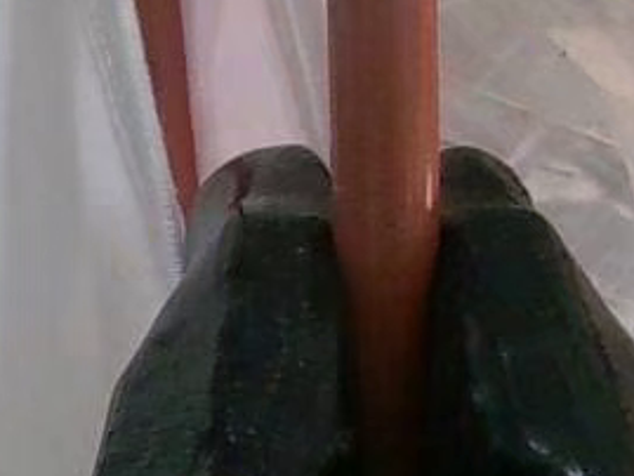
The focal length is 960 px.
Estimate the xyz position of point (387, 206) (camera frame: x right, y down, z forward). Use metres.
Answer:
(0.005, -0.002, 0.069)

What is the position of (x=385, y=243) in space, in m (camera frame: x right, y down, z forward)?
(0.005, 0.000, 0.069)

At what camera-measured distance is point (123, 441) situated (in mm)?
62

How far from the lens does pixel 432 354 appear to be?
0.07 meters

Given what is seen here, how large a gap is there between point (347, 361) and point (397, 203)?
0.46 inches

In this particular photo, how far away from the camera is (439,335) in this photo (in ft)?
0.22

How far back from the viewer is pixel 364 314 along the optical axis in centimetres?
7.0

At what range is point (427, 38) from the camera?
70 mm

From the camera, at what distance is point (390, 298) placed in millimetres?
69

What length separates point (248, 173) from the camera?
0.273 feet

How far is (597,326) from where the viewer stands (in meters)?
0.07

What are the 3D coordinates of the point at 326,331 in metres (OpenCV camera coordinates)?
(0.001, 0.006, 0.065)

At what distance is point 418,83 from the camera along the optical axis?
6.9 centimetres
